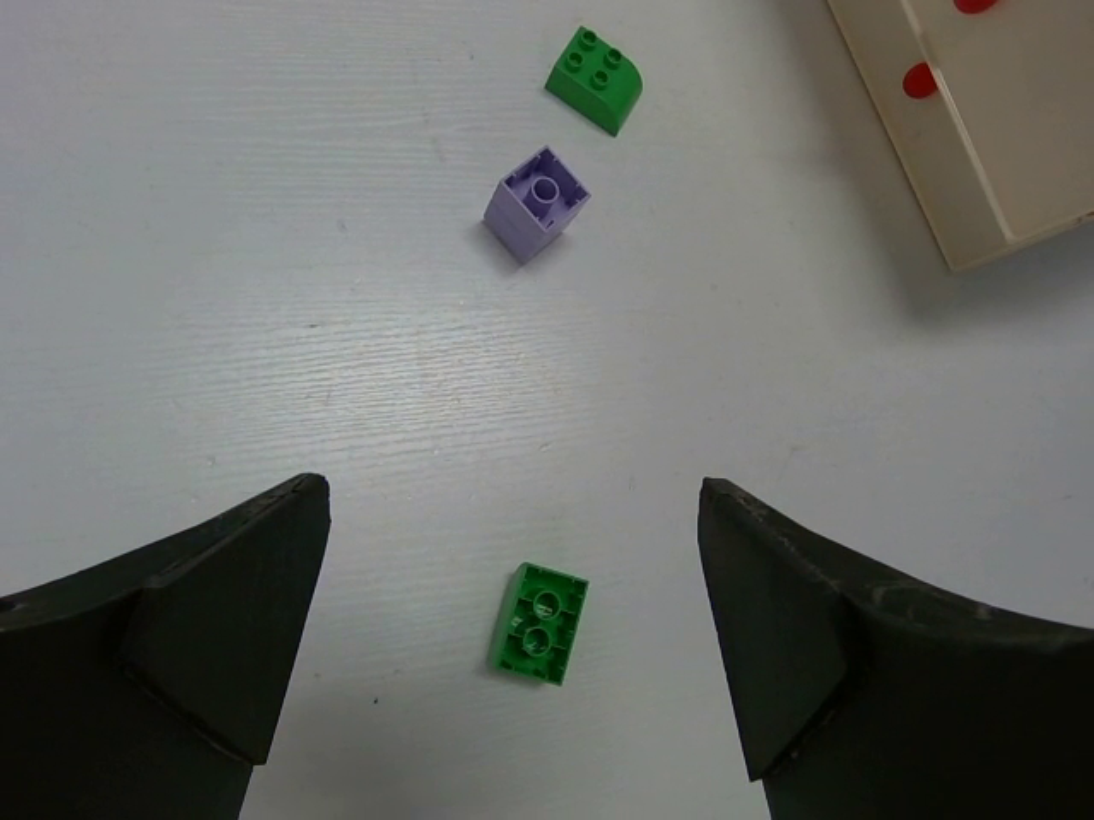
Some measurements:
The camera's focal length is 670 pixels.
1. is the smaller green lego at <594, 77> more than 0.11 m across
nope
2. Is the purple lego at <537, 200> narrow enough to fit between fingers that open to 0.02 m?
nope
